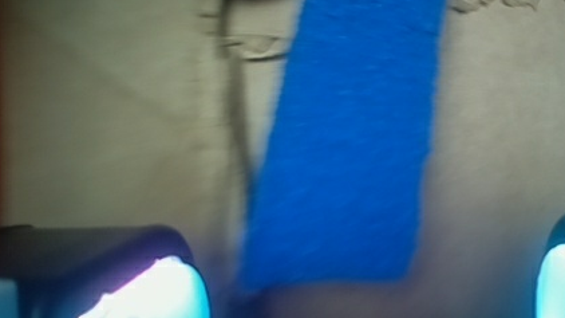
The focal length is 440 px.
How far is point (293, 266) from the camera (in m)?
0.074
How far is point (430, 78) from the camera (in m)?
0.077
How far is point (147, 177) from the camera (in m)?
0.098
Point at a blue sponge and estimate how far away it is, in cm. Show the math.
Location: (336, 196)
Opposite edges: (282, 87), (432, 111)
Apparent size = √((432 − 282)² + (111 − 87)²) = 152 px
Real size ≈ 2.6 cm
Depth = focal length × real size ÷ apparent size = 440 × 2.6 ÷ 152 = 7.5 cm
